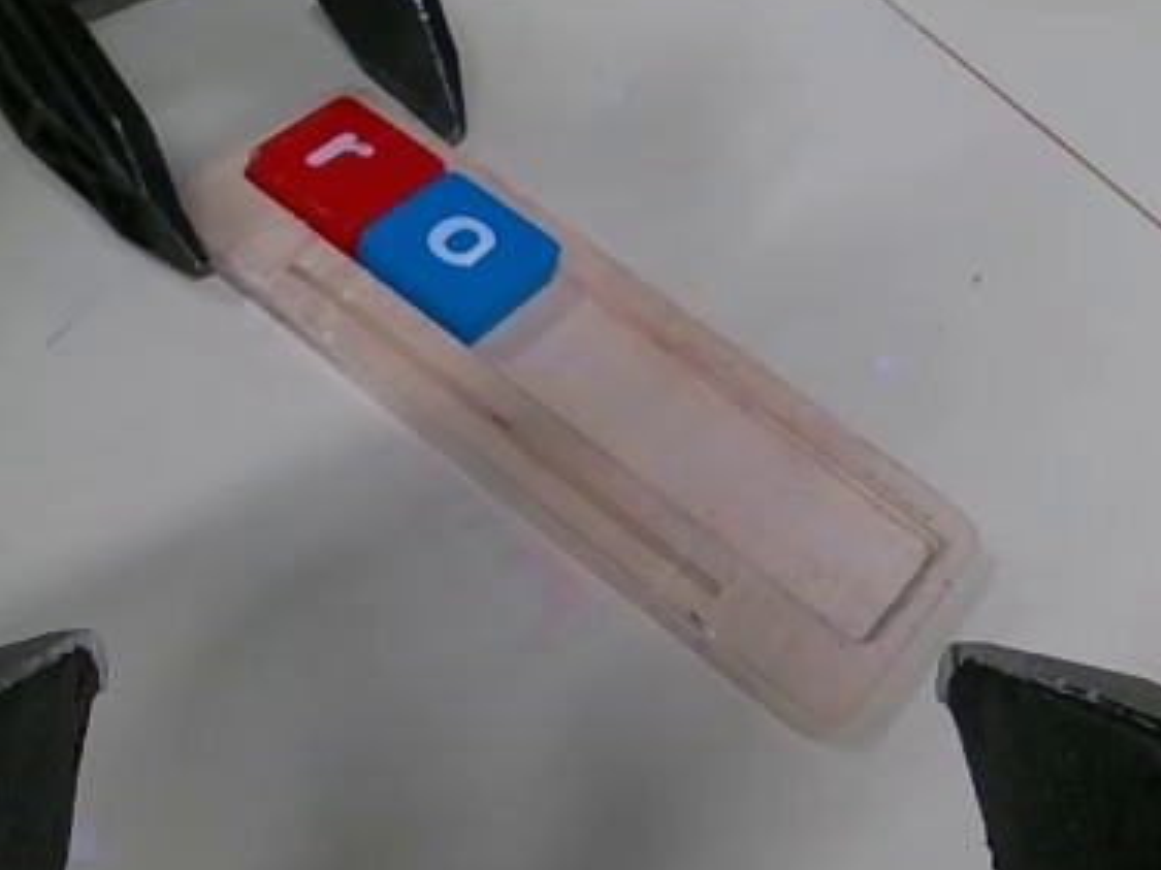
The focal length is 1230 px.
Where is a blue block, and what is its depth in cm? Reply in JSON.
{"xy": [453, 249], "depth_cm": 25.2}
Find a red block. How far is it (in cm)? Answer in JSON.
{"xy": [342, 168], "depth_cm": 25.8}
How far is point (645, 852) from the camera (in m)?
0.201
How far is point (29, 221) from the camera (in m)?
0.251
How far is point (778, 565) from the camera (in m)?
0.233
